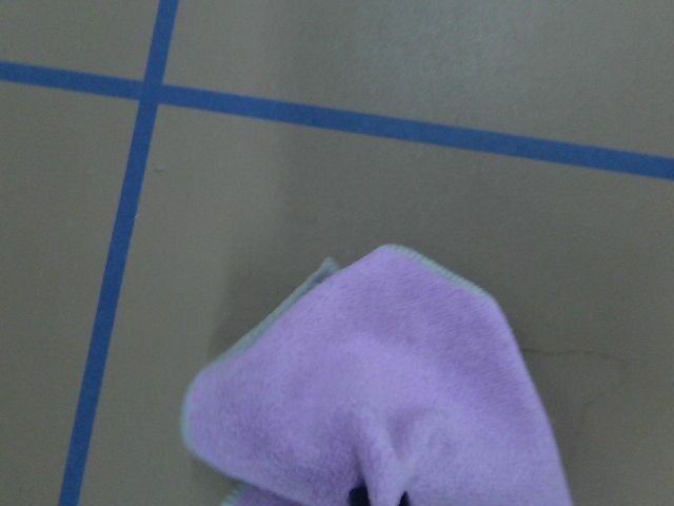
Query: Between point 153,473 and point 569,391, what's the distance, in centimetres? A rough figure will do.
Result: 20 cm
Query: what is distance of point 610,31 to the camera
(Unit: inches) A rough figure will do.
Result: I'd say 9 in.
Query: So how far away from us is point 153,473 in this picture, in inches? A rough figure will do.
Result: Roughly 9 in.
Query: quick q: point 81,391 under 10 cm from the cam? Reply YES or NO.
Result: NO
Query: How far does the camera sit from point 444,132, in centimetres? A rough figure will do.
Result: I'd estimate 24 cm.
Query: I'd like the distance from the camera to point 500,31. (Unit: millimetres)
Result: Maybe 238 mm.
